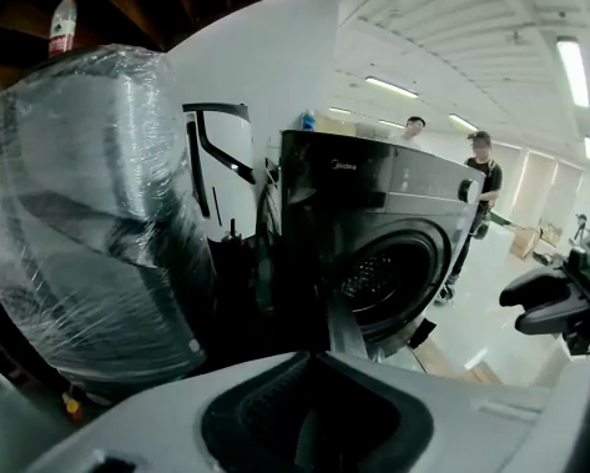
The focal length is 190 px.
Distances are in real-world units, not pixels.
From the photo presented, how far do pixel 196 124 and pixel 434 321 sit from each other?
7.155 ft

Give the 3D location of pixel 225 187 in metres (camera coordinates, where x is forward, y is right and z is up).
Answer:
(1.088, -0.411, 0.291)

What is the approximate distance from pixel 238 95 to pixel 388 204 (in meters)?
1.58

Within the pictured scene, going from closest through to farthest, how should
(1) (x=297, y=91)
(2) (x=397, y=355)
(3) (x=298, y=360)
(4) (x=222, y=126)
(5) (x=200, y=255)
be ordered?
(3) (x=298, y=360) → (5) (x=200, y=255) → (2) (x=397, y=355) → (4) (x=222, y=126) → (1) (x=297, y=91)

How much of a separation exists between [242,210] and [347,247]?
926 mm

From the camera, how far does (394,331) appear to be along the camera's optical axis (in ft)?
2.14

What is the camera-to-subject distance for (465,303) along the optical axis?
4.654 feet

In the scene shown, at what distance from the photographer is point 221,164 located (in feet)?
3.42

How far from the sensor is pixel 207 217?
1101 mm

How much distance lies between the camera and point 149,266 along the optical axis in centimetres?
35.9

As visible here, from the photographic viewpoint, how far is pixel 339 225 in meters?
0.36

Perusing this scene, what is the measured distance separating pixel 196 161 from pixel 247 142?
13.28 inches

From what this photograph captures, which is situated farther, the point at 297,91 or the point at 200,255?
the point at 297,91

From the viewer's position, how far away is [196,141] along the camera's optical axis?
37.28 inches

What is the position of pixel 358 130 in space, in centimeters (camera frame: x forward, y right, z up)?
(71.9, 25.5, 44.9)

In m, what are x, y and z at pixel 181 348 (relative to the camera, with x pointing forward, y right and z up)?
(0.435, -0.326, -0.304)

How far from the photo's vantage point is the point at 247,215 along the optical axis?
1.21 metres

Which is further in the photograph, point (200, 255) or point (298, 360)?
point (200, 255)

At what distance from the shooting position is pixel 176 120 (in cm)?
46.1

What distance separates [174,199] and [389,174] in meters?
0.50

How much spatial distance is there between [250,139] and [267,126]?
0.46 m

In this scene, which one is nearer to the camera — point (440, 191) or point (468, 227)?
point (440, 191)

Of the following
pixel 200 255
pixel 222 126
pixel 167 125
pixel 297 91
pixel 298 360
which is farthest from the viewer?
pixel 297 91
